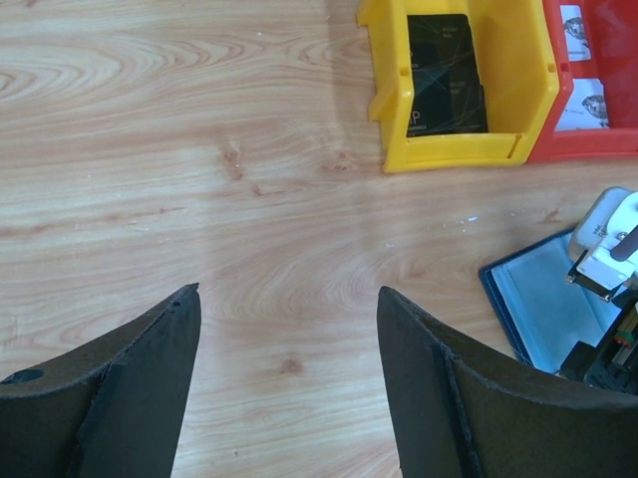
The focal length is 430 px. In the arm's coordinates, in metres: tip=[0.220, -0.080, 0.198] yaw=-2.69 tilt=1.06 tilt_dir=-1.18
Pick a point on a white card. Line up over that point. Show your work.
White card: at (584, 114)
Going straight down, the gripper lands at: (262, 305)
Error right in the picture ≈ 0.291 m
Error up in the picture ≈ 0.176 m
Picture right, in the arm's axes = (cos(yaw), sin(yaw)) = (cos(-2.69), sin(-2.69)) = (-0.900, -0.436)
Picture up, in the arm's axes = (-sin(yaw), cos(yaw)) = (0.436, -0.900)
Move = error right × picture right + error up × picture up = 0.291 × (-0.900, -0.436) + 0.176 × (0.436, -0.900) = (-0.185, -0.285) m
Target = tip + move = (0.220, -0.080) + (-0.185, -0.285) = (0.035, -0.365) m
Length of the move = √((-0.185)² + (-0.285)²) = 0.340 m
Lined up before moving (within 0.02 m)? 0.340 ≥ 0.02, so no
